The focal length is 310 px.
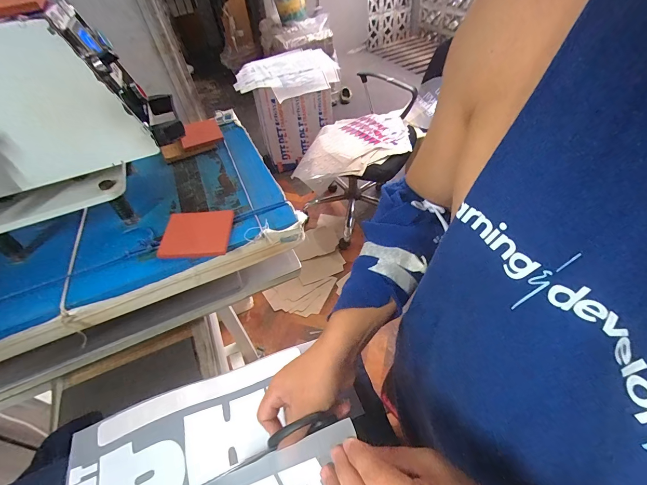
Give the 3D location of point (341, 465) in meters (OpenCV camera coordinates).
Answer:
(0.015, 0.179, 0.251)

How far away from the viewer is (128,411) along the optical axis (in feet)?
1.28

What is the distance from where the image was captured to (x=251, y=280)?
0.54 meters

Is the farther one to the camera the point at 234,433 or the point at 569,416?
the point at 234,433

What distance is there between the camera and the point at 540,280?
190mm

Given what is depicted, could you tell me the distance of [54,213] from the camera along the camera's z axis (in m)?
0.40

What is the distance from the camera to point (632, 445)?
0.16m

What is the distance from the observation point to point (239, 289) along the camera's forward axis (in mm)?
539

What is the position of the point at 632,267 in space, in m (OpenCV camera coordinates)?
(0.147, 0.012, 0.148)

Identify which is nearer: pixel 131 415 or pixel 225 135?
pixel 131 415

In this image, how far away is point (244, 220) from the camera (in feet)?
1.49

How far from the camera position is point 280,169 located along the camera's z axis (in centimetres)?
248.1

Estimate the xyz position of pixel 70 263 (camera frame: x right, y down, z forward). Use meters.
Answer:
(-0.331, 0.027, 0.409)

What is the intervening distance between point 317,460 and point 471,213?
0.841 ft

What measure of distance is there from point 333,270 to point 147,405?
133.2 centimetres

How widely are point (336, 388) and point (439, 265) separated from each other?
0.16 m

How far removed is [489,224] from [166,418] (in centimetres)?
41.6

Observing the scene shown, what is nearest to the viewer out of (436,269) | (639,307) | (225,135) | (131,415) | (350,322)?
(639,307)

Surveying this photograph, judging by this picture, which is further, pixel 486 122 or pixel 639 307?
pixel 486 122

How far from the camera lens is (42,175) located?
0.39 meters

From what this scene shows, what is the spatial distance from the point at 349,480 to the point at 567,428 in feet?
0.51

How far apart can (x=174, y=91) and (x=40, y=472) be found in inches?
57.48

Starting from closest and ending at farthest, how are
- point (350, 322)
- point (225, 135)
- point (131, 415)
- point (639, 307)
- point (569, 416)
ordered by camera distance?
1. point (639, 307)
2. point (569, 416)
3. point (350, 322)
4. point (131, 415)
5. point (225, 135)
